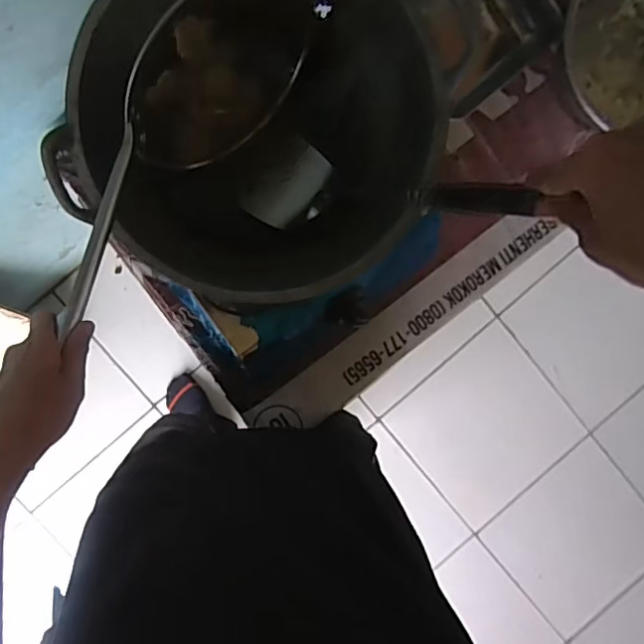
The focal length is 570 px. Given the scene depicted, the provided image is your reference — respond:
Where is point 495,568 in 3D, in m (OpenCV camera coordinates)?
(0.428, 0.641, 1.530)

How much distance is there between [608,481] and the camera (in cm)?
162.1

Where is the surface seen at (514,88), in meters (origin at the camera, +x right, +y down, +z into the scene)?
(0.227, -0.286, 0.785)

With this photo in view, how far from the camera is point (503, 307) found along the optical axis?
1531 mm

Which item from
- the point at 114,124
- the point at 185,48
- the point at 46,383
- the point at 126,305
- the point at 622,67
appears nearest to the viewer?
the point at 46,383

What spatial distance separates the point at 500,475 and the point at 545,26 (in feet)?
3.621

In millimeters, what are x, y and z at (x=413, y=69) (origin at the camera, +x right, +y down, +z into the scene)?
(73, -220, 538)

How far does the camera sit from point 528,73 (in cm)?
78.7

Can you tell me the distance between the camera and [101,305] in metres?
1.286

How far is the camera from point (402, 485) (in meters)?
1.466

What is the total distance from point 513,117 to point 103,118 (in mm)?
528

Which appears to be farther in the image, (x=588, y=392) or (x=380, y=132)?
(x=588, y=392)

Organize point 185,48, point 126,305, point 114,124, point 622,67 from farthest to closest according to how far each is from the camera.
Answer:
1. point 126,305
2. point 622,67
3. point 185,48
4. point 114,124

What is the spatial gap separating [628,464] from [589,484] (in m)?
0.115

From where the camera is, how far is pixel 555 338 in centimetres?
162.9

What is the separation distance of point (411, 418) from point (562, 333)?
461 millimetres

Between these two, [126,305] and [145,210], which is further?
[126,305]

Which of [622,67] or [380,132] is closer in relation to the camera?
[380,132]

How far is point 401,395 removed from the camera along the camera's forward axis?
1.488 m

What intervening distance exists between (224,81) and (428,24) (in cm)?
18.9

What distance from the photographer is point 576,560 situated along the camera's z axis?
1591mm

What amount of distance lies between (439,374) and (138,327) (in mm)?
770

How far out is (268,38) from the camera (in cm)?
56.2
